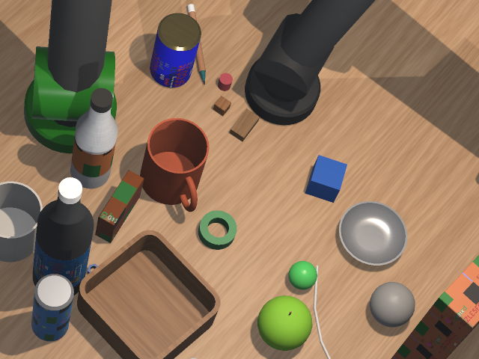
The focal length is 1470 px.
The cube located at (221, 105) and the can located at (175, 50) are 0.4 feet apart.
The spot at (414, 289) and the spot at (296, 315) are 0.7 feet apart.
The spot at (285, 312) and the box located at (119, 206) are 0.9 feet apart.
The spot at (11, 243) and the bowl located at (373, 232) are 1.8 feet apart.
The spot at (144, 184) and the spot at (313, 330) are 1.1 feet apart.
